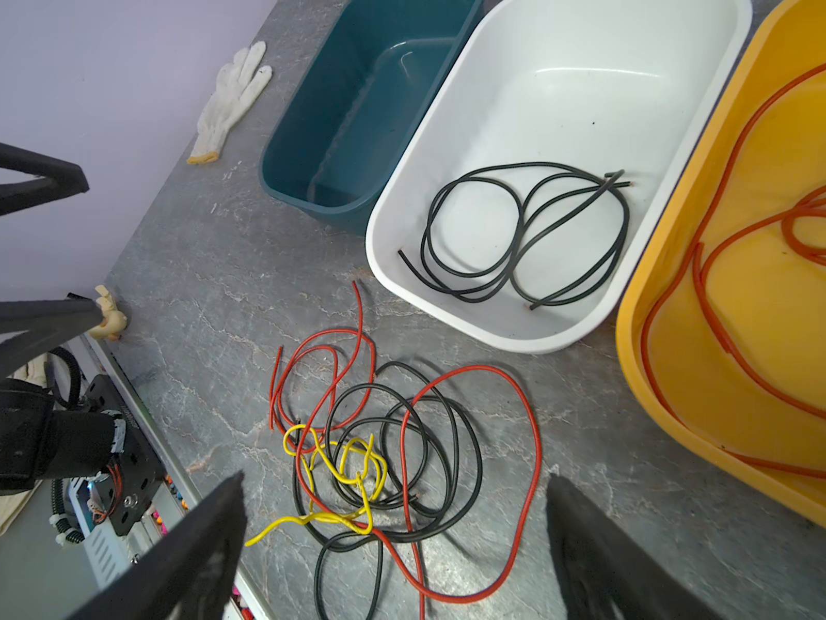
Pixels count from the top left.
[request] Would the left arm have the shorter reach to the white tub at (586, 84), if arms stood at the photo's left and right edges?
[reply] no
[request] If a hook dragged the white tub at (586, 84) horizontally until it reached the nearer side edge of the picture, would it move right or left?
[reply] right
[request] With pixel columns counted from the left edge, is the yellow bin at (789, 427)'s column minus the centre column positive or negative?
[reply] positive
